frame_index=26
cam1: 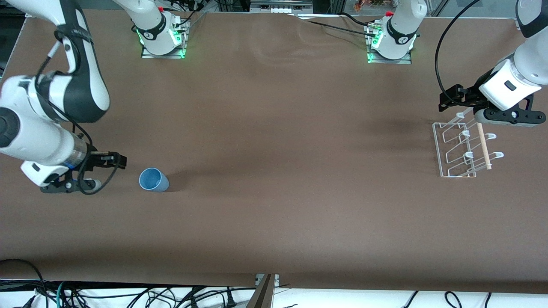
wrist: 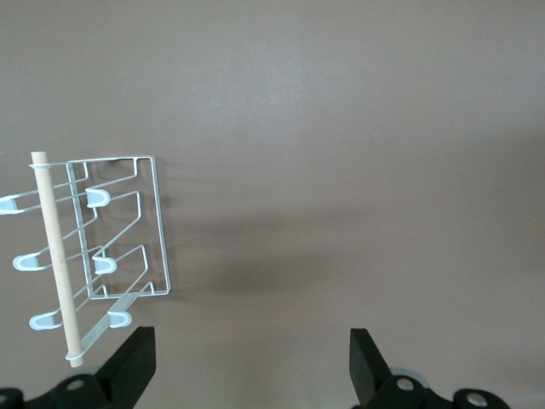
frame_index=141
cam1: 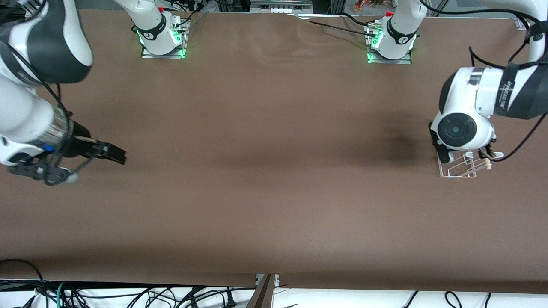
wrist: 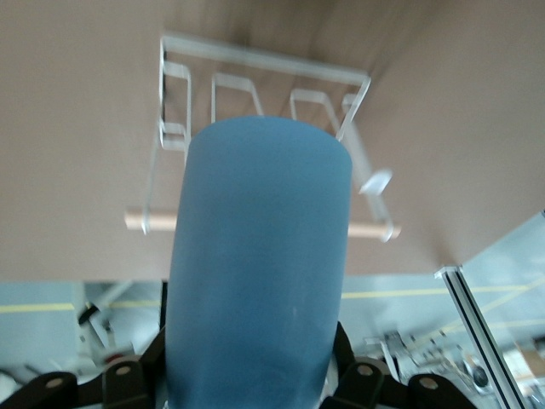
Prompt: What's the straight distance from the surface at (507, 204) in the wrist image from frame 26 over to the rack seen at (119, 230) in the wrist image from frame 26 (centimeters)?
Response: Roughly 63.8 cm

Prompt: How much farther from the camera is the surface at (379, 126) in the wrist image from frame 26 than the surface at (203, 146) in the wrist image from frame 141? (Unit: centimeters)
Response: 39.5 cm

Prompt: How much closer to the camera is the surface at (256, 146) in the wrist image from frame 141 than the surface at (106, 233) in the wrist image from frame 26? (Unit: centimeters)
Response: 42.9 cm

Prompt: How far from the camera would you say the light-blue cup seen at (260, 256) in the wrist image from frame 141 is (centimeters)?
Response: Roughly 10.3 cm

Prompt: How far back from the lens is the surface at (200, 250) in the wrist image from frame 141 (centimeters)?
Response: Roughly 10.7 cm

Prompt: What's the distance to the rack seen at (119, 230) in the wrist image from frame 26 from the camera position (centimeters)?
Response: Roughly 53.5 cm

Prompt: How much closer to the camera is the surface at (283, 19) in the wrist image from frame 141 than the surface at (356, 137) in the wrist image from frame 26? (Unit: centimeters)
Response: 19.9 cm

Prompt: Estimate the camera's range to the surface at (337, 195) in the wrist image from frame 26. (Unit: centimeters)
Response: Roughly 53.0 cm

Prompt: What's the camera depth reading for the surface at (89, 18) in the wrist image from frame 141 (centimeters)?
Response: Roughly 28.9 cm

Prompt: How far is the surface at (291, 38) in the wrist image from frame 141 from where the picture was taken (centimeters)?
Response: Roughly 32.9 cm

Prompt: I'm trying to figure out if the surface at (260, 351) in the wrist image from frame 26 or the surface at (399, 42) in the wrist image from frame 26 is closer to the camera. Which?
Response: The surface at (399, 42) in the wrist image from frame 26

